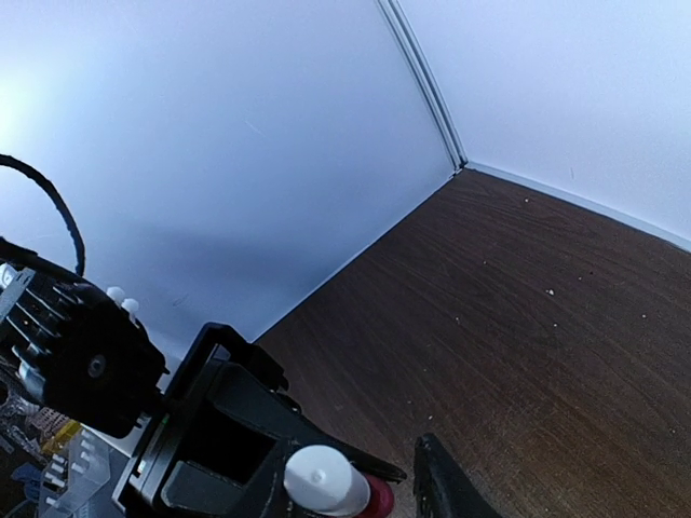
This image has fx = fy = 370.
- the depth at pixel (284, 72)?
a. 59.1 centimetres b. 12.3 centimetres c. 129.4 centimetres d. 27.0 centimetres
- a.
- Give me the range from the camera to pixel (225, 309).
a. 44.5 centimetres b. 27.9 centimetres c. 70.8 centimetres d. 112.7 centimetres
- c.
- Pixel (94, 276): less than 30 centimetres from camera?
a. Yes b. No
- b.
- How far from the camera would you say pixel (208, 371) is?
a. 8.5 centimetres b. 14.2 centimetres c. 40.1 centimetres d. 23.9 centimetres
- b.
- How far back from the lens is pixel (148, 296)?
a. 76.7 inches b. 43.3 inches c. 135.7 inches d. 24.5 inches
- d.
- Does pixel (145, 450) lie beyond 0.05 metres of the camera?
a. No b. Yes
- b.
